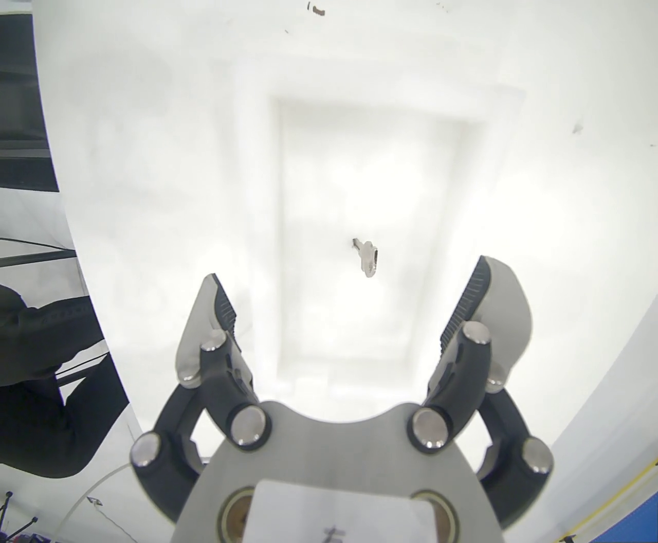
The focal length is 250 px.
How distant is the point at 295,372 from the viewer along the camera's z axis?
25.3 centimetres

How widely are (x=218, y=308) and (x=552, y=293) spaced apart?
0.27 meters

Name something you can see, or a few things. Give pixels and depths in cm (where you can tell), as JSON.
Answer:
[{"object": "small silver key", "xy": [369, 257]}, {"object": "shallow white tray", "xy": [288, 216], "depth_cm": 19.5}]

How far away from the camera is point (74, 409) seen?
2.046 ft

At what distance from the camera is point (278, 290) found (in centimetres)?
21.9

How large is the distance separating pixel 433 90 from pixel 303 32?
0.09 m

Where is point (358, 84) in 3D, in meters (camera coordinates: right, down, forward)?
(0.021, -0.116, 0.158)

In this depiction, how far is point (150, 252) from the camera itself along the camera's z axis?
21.1 centimetres

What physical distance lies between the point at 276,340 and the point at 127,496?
2957 millimetres

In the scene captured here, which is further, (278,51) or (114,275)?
(114,275)

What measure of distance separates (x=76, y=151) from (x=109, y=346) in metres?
0.20

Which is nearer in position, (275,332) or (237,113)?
(237,113)

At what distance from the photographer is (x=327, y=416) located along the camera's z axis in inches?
10.84

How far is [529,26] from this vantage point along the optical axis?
0.14 meters

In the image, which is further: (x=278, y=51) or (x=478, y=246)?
(x=478, y=246)

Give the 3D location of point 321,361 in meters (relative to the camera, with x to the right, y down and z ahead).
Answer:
(-0.005, 0.101, 0.248)

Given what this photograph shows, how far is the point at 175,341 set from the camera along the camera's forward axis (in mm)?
252

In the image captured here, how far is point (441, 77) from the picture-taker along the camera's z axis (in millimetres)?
154
